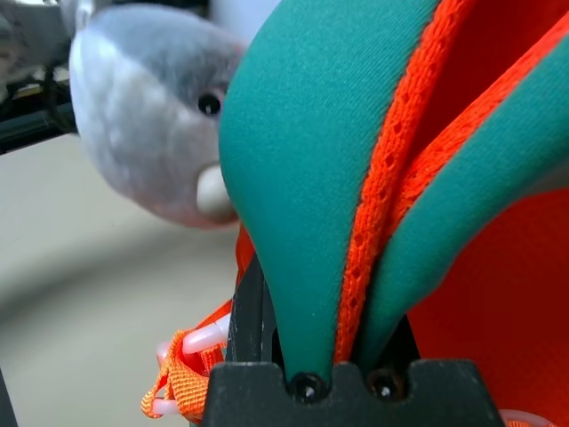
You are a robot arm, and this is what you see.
Input: Find a teal strap. Give the pixel, then the depth in cm.
Output: (311,170), 6.5 centimeters
Input: From the camera, how far is point (356,285)? (Unit: cm) Number only.
Output: 6.5
Input: Please compare point (82,320) and point (451,251) and say which is nearer to the camera.
Output: point (451,251)
